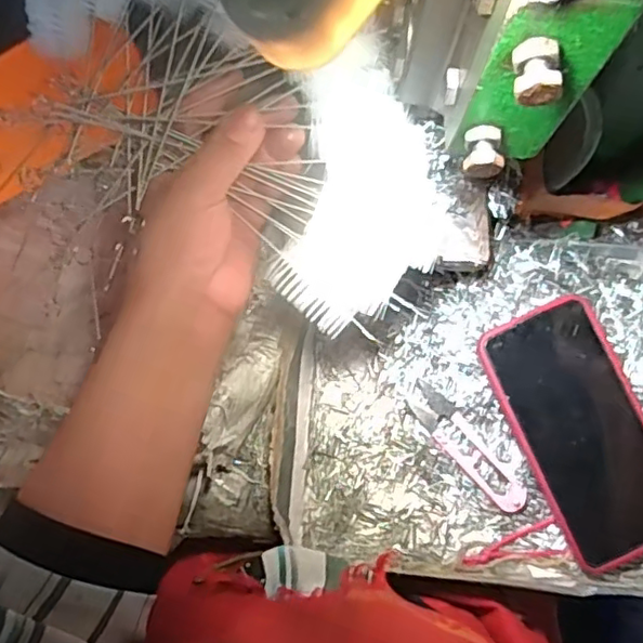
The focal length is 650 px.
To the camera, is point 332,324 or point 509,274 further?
point 509,274

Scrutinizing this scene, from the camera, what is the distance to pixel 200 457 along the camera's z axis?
14.98 inches

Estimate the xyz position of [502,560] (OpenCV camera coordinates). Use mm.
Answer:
(113, 149, 404)

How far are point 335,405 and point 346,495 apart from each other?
2.25 inches

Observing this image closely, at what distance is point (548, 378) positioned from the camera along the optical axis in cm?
39.8

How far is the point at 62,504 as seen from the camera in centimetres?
29.9

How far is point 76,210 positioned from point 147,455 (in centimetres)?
21.7

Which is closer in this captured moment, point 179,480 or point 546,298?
point 179,480

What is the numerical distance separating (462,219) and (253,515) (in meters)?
0.23

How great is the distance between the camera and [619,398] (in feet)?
1.30

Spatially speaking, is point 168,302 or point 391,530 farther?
point 391,530

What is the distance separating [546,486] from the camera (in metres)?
0.40

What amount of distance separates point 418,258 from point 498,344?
0.10 m

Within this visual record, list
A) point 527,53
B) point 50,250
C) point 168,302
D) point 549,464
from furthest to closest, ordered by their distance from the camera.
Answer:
1. point 50,250
2. point 549,464
3. point 168,302
4. point 527,53

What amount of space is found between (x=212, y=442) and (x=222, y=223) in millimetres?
139

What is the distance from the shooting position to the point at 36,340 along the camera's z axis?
42.8 cm

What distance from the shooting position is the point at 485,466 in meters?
0.41

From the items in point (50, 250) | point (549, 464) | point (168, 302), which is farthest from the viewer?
point (50, 250)

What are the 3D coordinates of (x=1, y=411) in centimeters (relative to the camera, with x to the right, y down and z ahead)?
(-20.4, 5.8, 41.3)

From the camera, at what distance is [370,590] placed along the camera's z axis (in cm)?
33.6

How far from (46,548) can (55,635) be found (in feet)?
0.12

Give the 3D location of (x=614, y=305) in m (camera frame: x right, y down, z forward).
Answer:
(0.194, -0.010, 0.429)

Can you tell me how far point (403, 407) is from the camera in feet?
1.38
